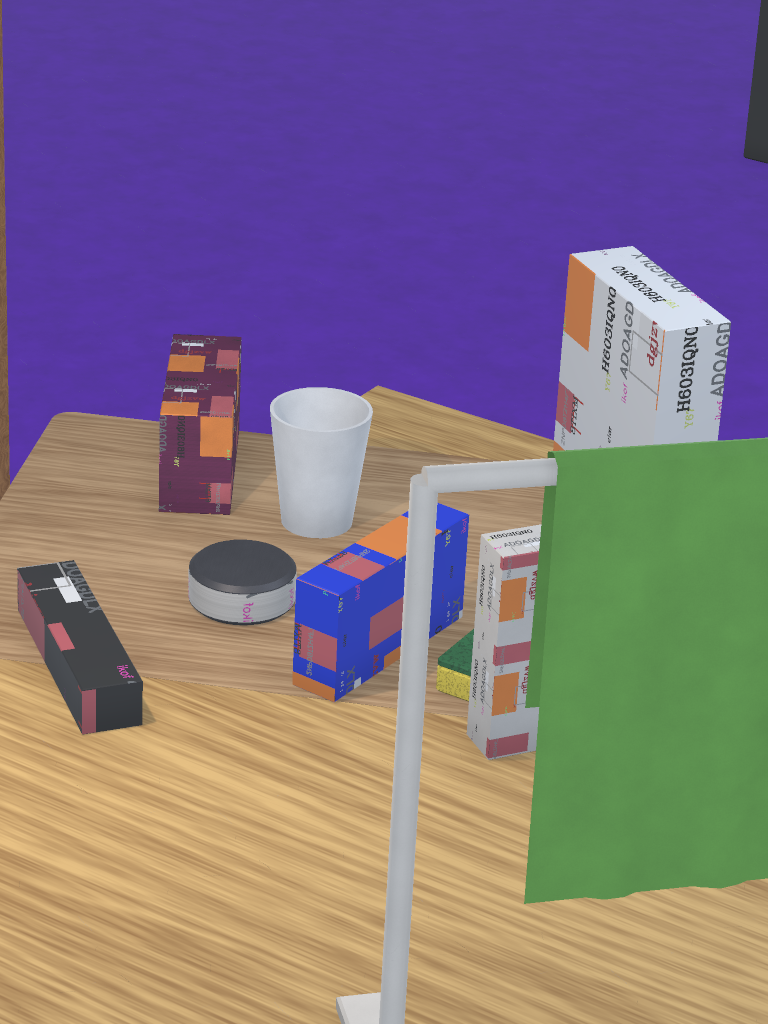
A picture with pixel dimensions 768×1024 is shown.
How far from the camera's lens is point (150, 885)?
1.872 meters

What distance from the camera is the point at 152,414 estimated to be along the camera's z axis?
4363 mm

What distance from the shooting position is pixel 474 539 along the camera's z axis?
2330mm

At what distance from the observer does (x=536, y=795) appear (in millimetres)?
1602

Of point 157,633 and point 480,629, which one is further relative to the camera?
point 157,633

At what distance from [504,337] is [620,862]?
3.097 metres

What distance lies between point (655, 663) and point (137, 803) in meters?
0.515

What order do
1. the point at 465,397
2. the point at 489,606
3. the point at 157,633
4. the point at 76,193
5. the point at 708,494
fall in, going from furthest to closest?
the point at 76,193, the point at 465,397, the point at 157,633, the point at 489,606, the point at 708,494

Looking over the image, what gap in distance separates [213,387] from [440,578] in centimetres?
31.0

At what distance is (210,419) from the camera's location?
2306 mm

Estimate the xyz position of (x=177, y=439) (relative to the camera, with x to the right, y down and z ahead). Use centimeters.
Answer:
(-17.1, -6.0, 231.5)

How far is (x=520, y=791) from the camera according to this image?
1.995m

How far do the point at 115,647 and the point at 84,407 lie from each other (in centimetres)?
233.5

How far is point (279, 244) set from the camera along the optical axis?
5007 millimetres

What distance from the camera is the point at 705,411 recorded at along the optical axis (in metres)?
2.228

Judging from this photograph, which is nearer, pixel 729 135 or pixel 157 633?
pixel 157 633

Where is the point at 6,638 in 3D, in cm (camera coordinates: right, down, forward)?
(-29.1, 9.8, 215.0)
